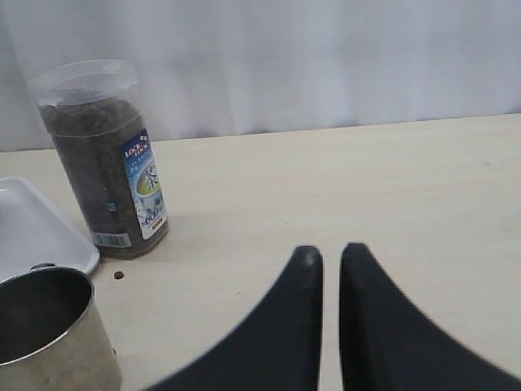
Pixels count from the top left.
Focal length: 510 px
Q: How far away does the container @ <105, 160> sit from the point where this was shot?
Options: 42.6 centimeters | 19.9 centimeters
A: 42.6 centimeters
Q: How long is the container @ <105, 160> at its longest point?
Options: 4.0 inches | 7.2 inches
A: 7.2 inches
